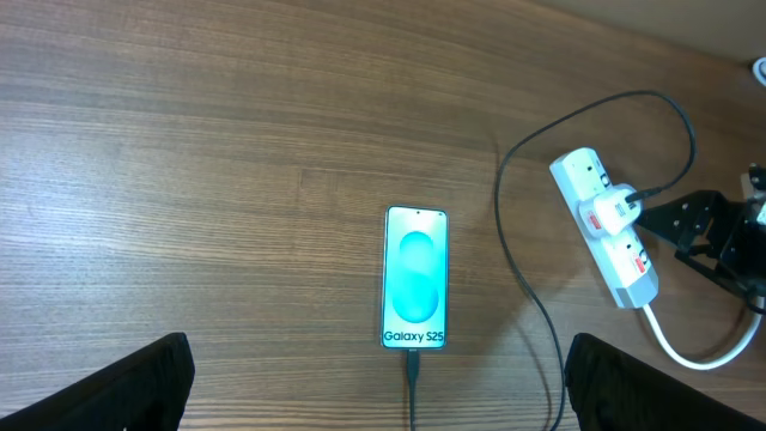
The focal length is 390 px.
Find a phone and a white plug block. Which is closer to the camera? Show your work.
Phone: pixel (415, 252), depth ≈ 41.3 cm
White plug block: pixel (581, 177), depth ≈ 47.4 cm
Depths: 41.3 < 47.4
Closer: phone
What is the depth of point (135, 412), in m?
0.07
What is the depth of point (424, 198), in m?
0.44
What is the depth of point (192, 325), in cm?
34.6
